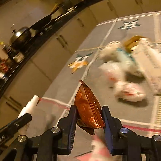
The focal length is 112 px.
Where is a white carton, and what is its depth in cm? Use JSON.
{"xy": [152, 66], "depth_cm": 18.5}
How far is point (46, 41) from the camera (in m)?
0.99
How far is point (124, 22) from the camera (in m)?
0.46
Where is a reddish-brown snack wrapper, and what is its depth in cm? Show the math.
Location: (88, 110)
Edges: (76, 109), (99, 104)
Apparent size = √((99 − 76)² + (109 − 104)²) = 24 px
Actual size ≈ 2.5 cm
Distance = focal length × actual size ÷ apparent size = 112 × 2.5 ÷ 24 = 11.7 cm
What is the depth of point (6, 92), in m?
0.72
